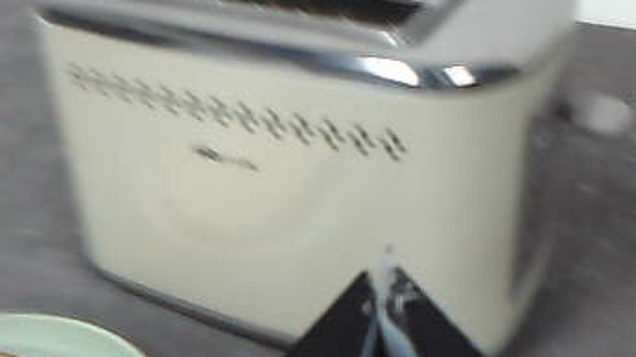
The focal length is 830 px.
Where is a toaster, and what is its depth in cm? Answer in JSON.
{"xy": [271, 133], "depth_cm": 35.2}
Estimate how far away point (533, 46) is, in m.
0.336
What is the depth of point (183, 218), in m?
0.406
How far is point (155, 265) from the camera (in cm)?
43.8
